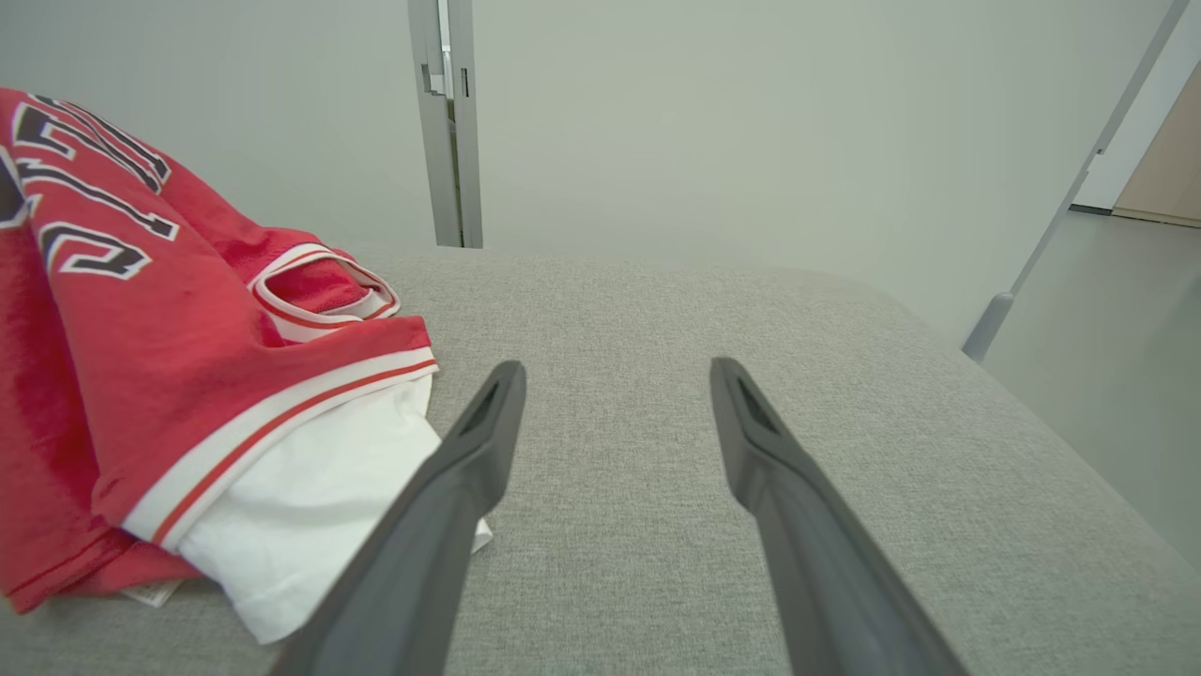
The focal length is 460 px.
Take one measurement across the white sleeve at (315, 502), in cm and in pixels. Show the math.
True span ≈ 12.9 cm
Edge pixels: (226, 596), (431, 383)
Span in the image = √((431 − 226)² + (596 − 383)²) = 296 px
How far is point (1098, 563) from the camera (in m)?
0.22
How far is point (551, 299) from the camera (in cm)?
37.1
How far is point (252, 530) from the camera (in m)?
0.16
